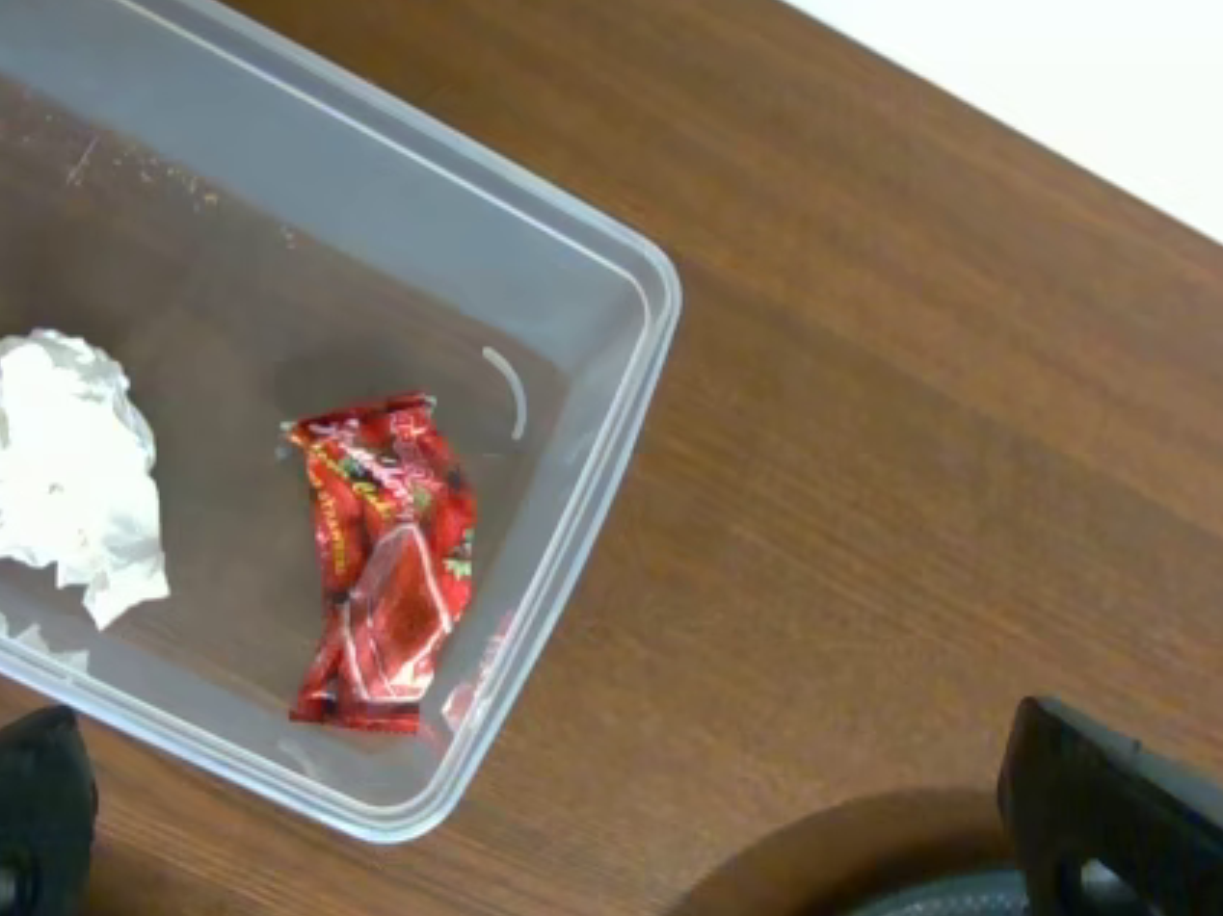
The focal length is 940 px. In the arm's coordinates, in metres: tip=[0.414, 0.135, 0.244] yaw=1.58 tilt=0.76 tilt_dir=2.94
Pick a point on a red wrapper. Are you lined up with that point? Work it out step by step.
Red wrapper: pixel (388, 489)
Going straight down, the gripper lands at: (417, 709)
Error right in the image ≈ -0.013 m
Error up in the image ≈ 0.071 m
Image right, in the arm's axes = (cos(yaw), sin(yaw)) = (cos(1.58), sin(1.58)) = (-0.009, 1.000)
Image up, in the arm's axes = (-sin(yaw), cos(yaw)) = (-1.000, -0.009)
Move = error right * image right + error up * image up = -0.013 * (-0.009, 1.000) + 0.071 * (-1.000, -0.009) = (-0.071, -0.014) m
Goal = tip + move = (0.414, 0.135) + (-0.071, -0.014) = (0.343, 0.121) m
Distance to move = sqrt((-0.071)^2 + (-0.014)^2) = 0.072 m
Lined up (within 0.02 m)? 0.072 >= 0.02, so no
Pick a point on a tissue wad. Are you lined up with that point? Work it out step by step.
Tissue wad: pixel (27, 434)
Going straight down, the gripper lands at: (417, 709)
Error right in the image ≈ -0.122 m
Error up in the image ≈ 0.078 m
Image right, in the arm's axes = (cos(yaw), sin(yaw)) = (cos(1.58), sin(1.58)) = (-0.009, 1.000)
Image up, in the arm's axes = (-sin(yaw), cos(yaw)) = (-1.000, -0.009)
Move = error right * image right + error up * image up = -0.122 * (-0.009, 1.000) + 0.078 * (-1.000, -0.009) = (-0.077, -0.123) m
Goal = tip + move = (0.414, 0.135) + (-0.077, -0.123) = (0.337, 0.012) m
Distance to move = sqrt((-0.077)^2 + (-0.123)^2) = 0.145 m
Lined up (within 0.02 m)? 0.145 >= 0.02, so no
